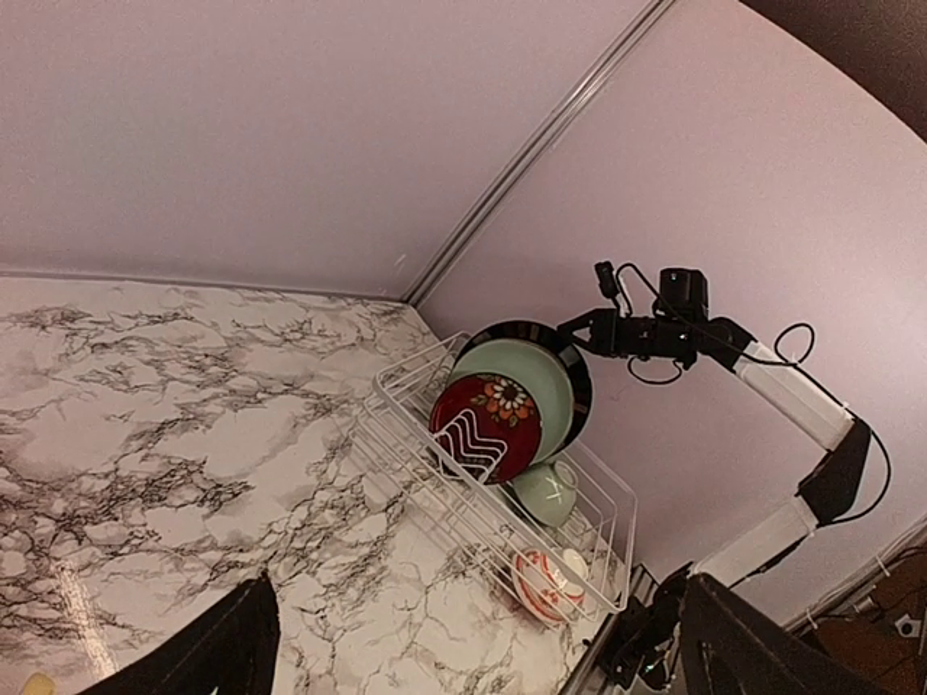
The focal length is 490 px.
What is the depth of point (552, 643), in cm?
54.7
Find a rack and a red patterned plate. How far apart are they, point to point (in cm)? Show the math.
Rack: at (481, 517), depth ≈ 65.9 cm
Red patterned plate: at (484, 411), depth ≈ 68.7 cm
Gap in the image plane ≈ 14.7 cm
Depth gap = 68.7 − 65.9 = 2.8 cm
Distance = √(gap in the image plane² + depth gap²) = √(14.7² + 2.8²) = 15.0 cm
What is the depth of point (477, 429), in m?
0.683
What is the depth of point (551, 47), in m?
0.726
